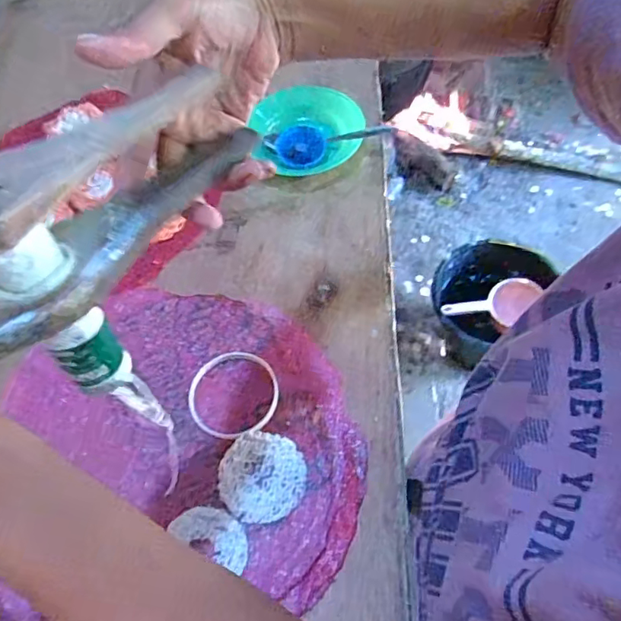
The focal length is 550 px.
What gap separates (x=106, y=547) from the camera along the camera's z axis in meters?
0.27

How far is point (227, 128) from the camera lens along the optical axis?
0.34 metres

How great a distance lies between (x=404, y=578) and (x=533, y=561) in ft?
0.78

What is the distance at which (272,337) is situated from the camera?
0.59 metres

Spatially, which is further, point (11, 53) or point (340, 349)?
point (11, 53)

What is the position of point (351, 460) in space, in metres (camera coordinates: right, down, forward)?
(0.038, 0.140, 0.511)

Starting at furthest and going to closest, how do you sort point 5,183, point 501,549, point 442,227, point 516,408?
point 442,227
point 516,408
point 501,549
point 5,183

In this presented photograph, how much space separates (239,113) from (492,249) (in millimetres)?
1197

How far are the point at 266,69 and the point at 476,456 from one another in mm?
276

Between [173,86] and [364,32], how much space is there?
0.468 feet

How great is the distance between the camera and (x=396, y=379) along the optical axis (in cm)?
55.4

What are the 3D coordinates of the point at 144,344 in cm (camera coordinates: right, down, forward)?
(-17.9, 3.7, 59.3)

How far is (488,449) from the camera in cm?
33.5

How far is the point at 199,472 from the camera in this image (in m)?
0.52

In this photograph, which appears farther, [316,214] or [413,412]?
[413,412]

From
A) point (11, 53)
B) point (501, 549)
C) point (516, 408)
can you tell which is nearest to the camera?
point (501, 549)

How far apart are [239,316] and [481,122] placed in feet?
5.32

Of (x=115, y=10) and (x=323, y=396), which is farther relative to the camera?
(x=115, y=10)

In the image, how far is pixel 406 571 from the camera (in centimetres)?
46.9

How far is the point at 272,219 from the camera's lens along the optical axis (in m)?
0.68

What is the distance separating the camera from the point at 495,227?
1.82 meters

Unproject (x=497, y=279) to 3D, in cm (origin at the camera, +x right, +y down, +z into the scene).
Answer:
(49.0, -8.1, 143.7)

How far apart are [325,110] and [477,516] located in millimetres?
561
